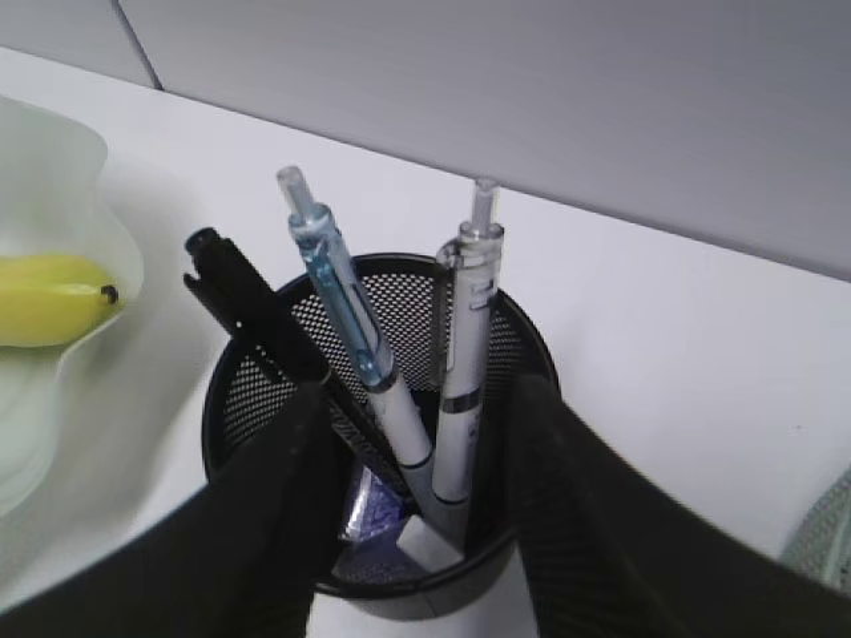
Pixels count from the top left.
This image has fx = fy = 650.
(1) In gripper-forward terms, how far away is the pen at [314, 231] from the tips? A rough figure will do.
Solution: 3 cm
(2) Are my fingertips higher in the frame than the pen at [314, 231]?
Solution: no
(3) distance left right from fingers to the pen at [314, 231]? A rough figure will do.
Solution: left: 2 cm
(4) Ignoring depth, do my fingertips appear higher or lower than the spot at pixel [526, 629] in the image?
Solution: higher
